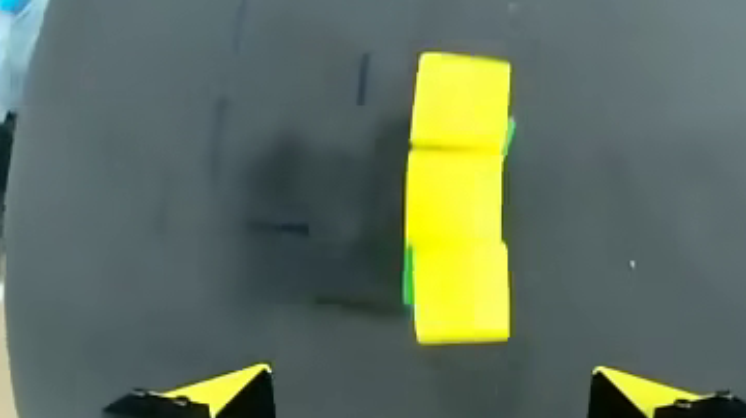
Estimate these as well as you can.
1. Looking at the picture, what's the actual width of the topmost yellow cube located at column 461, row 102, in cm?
Just about 3.1 cm.
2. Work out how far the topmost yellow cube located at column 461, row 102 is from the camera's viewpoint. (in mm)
It's 139 mm away.
